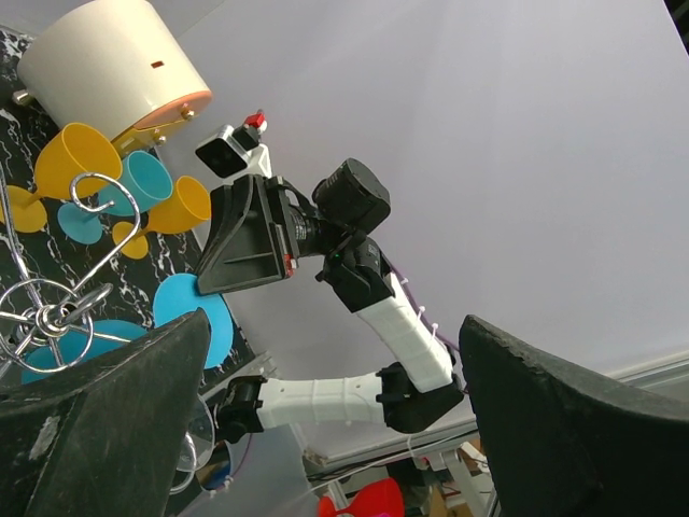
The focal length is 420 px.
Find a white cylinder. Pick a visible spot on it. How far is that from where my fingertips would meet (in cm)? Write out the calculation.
Where the fingertips would meet: at (331, 315), depth: about 14.9 cm
White cylinder: at (109, 69), depth: about 59.7 cm
Forward = object depth - fingertip depth = 59.7 - 14.9 = 44.8 cm
Right of the fingertips: about -32.4 cm
Down from the fingertips: about -29.4 cm
Total distance = sqrt(forward^2 + right^2 + down^2) = sqrt(44.8^2 + (-32.4)^2 + (-29.4)^2) = 62.6 cm
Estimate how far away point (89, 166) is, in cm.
56.8
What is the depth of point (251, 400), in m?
0.65
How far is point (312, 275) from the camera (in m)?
0.92
